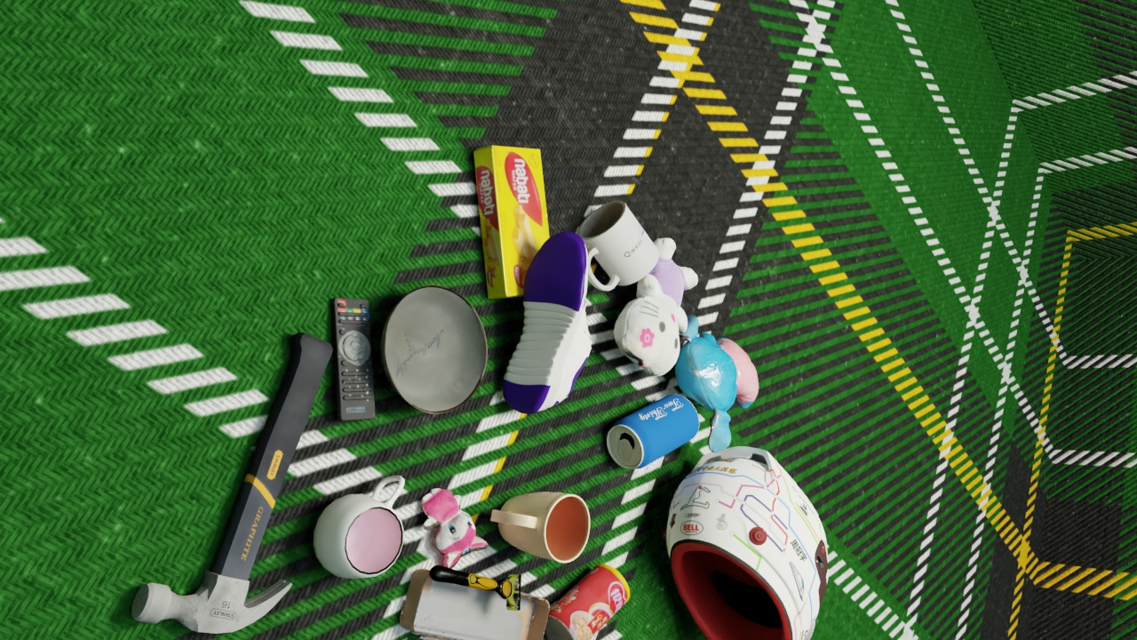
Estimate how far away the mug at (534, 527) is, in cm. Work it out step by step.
Endpoints: (490, 519), (590, 519)
Physical span: about 13.0 cm
Apparent span = 590 - 490 = 100 px
Focal length: about 820 px
Depth = focal length * physical span / apparent span = 820 * 13.0 / 100 = 106.6 cm
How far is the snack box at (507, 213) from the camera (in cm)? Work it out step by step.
Endpoints: (504, 145), (518, 296)
Physical span: about 20.5 cm
Apparent span = sqrt((518 - 504)^2 + (296 - 145)^2) = 152 px
Depth = focal length * physical span / apparent span = 820 * 20.5 / 152 = 110.6 cm
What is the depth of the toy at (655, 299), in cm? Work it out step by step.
Endpoints: (674, 242), (619, 349)
Physical span: about 18.6 cm
Apparent span = sqrt((674 - 619)^2 + (349 - 242)^2) = 120 px
Depth = focal length * physical span / apparent span = 820 * 18.6 / 120 = 127.1 cm
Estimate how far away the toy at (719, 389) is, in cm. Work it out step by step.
Endpoints: (690, 315), (717, 451)
Physical span: about 22.8 cm
Apparent span = sqrt((717 - 690)^2 + (451 - 315)^2) = 139 px
Depth = focal length * physical span / apparent span = 820 * 22.8 / 139 = 134.5 cm
